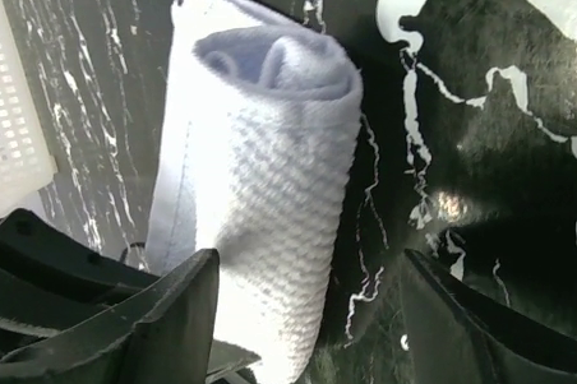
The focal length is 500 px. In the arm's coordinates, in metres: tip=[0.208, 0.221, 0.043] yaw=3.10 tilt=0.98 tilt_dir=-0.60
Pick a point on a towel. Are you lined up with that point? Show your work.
Towel: at (262, 109)
Spot straight below the gripper: (379, 232)
Offset right in the picture ≈ -0.007 m
Offset up in the picture ≈ 0.046 m
Picture right, in the arm's axes = (cos(yaw), sin(yaw)) = (cos(3.10), sin(3.10)) = (-0.999, 0.042)
Picture up, in the arm's axes = (-sin(yaw), cos(yaw)) = (-0.042, -0.999)
Move = offset right × picture right + offset up × picture up = -0.007 × (-0.999, 0.042) + 0.046 × (-0.042, -0.999) = (0.005, -0.046) m
New position = tip + move = (0.208, 0.221) + (0.005, -0.046) = (0.213, 0.175) m
Length of the move = √(0.005² + (-0.046)²) = 0.046 m
Lined up (within 0.02 m)? 0.046 ≥ 0.02, so no
